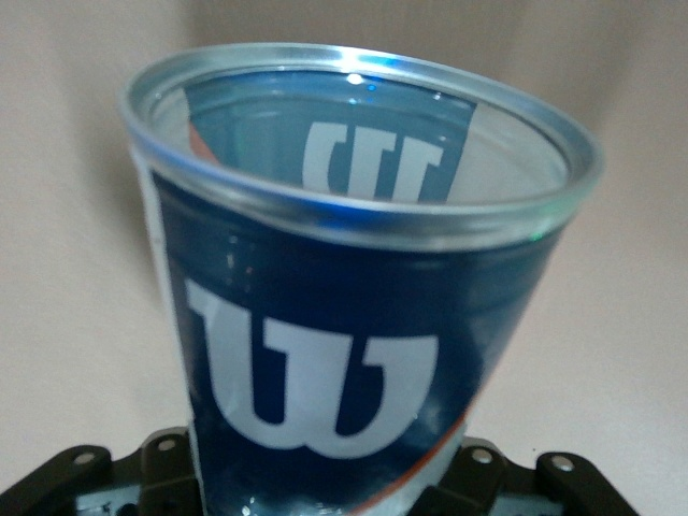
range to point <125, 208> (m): 0.126
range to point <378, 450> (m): 0.086
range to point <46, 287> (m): 0.142
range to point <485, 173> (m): 0.123
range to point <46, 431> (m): 0.193
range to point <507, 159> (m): 0.121
